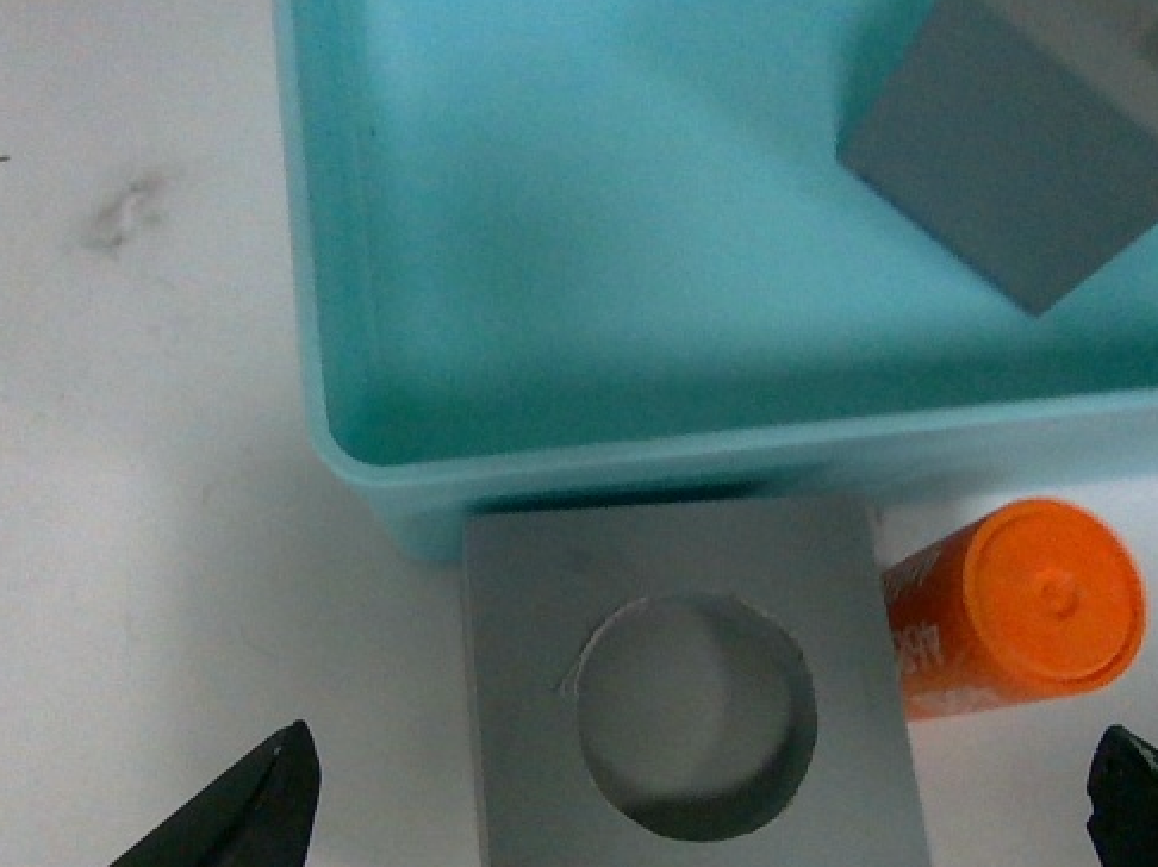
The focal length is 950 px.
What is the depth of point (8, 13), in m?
0.299
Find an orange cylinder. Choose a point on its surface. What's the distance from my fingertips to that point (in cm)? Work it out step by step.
Where the fingertips would meet: pixel (681, 735), depth ≈ 10.2 cm
Orange cylinder: pixel (1018, 610), depth ≈ 20.8 cm
Forward = object depth - fingertip depth = 20.8 - 10.2 = 10.6 cm
Right of the fingertips ≈ 8.4 cm
Down from the fingertips ≈ -0.5 cm
Total distance = sqrt(forward^2 + right^2 + down^2) = sqrt(10.6^2 + 8.4^2 + (-0.5)^2) = 13.5 cm
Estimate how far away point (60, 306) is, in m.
0.276
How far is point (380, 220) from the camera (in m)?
0.293
